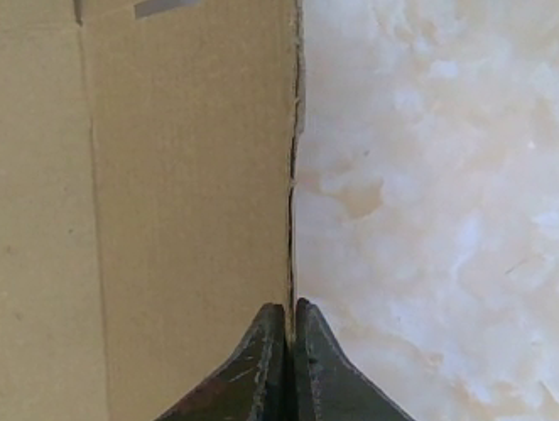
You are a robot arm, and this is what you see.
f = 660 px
Report the depth value at point (119, 65).
A) 21.2 centimetres
B) 48.6 centimetres
C) 32.1 centimetres
Answer: A) 21.2 centimetres
Camera-to-point (537, 39) range?
A) 45.5 centimetres
B) 28.8 centimetres
Answer: B) 28.8 centimetres
What's the range from the camera to point (477, 12)?
A) 14.6 centimetres
B) 7.6 centimetres
C) 27.9 centimetres
D) 53.5 centimetres
Answer: C) 27.9 centimetres
Guess how far point (382, 7) is from the lens.
A) 8.4 centimetres
B) 12.3 centimetres
C) 18.1 centimetres
D) 26.7 centimetres
Answer: D) 26.7 centimetres
Is point (477, 169) less than 58 centimetres from the camera?
A) No
B) Yes
Answer: B) Yes
